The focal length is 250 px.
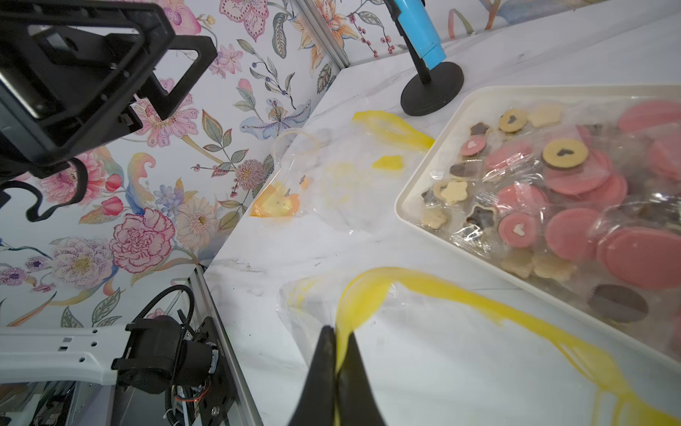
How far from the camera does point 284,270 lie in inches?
18.32

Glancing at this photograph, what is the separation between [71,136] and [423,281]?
0.318 meters

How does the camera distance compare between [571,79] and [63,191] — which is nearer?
[571,79]

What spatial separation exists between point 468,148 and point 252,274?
0.455m

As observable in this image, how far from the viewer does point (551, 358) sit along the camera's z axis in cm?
21.3

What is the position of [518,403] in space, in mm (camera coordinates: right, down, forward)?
(146, 146, 212)

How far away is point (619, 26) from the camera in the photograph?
0.309 metres

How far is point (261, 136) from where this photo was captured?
71.1 cm

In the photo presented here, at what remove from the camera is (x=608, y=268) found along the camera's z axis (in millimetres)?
200

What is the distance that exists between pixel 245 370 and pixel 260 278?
149 mm

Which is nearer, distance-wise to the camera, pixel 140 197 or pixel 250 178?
pixel 140 197

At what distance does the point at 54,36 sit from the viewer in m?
0.134

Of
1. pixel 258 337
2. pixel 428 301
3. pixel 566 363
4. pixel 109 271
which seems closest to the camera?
pixel 566 363

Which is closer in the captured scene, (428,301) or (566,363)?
(566,363)

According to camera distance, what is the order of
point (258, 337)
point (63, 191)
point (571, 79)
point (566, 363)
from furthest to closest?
point (63, 191) > point (258, 337) > point (571, 79) > point (566, 363)

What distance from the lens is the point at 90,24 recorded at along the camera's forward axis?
4.07 inches

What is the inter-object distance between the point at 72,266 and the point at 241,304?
414mm

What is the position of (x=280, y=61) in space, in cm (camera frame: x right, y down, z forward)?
(-17.4, -40.8, 68.4)

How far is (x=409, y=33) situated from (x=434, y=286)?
1.013ft

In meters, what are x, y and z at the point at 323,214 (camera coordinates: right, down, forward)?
(-0.035, 0.001, 0.475)

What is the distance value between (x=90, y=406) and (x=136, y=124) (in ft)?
2.742

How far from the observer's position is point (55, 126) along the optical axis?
0.350ft

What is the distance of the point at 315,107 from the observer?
0.789m
